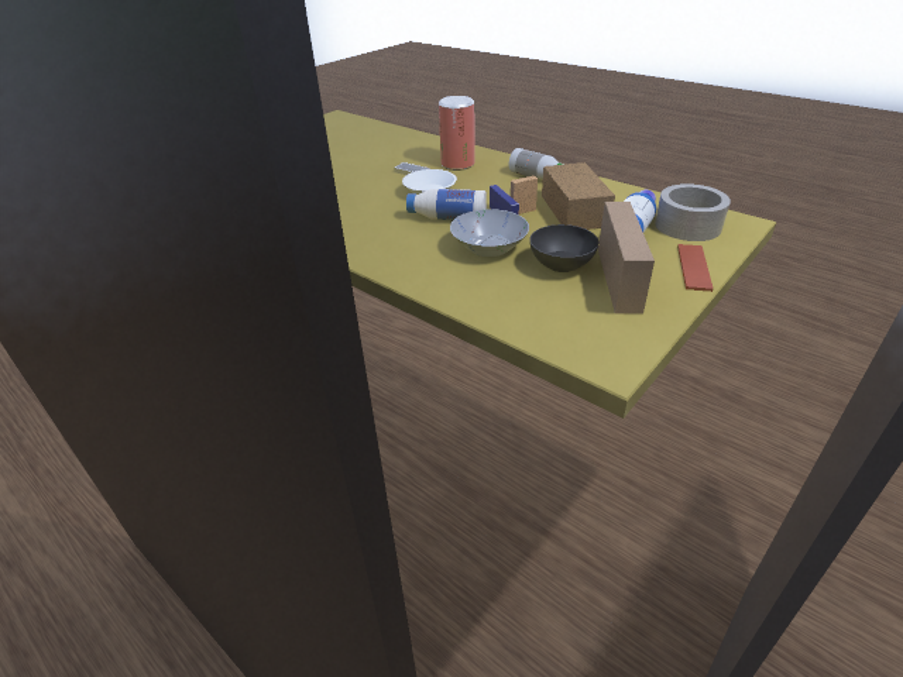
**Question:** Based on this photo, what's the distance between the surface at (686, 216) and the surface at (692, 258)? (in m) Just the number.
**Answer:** 0.073

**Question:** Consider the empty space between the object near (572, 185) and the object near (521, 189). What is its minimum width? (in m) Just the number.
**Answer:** 0.025

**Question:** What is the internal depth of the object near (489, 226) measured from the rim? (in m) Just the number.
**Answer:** 0.030

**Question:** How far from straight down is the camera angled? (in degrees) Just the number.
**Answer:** 52

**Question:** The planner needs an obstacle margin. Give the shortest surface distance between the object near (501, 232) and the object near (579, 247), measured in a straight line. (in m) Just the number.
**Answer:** 0.011

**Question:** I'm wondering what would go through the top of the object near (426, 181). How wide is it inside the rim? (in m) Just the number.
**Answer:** 0.088

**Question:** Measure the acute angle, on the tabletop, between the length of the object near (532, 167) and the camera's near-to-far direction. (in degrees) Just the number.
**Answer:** 47

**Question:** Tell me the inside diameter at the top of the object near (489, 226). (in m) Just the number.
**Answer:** 0.114

